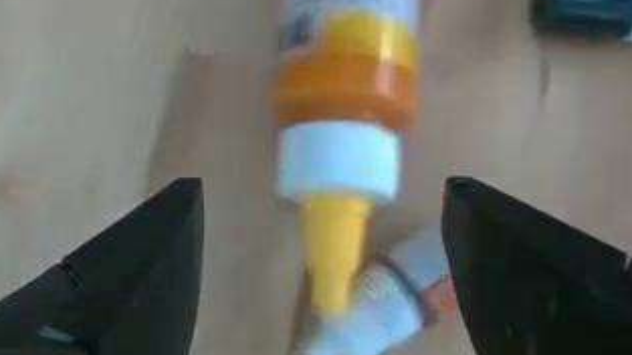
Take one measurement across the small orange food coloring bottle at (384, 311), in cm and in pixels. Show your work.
True span ≈ 1.7 cm
Opposite edges: (360, 276), (405, 342)
Span in the image = sqrt((405 - 360)^2 + (342 - 276)^2) = 80 px
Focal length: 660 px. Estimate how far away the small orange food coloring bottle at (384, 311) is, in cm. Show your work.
Depth = focal length * true span / span in the image = 660 * 1.7 / 80 = 14.0 cm
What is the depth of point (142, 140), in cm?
17.4
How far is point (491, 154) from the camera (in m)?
0.175
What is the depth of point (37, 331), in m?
0.059
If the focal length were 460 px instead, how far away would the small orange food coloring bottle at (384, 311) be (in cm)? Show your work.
Depth = focal length * true span / span in the image = 460 * 1.7 / 80 = 9.8 cm
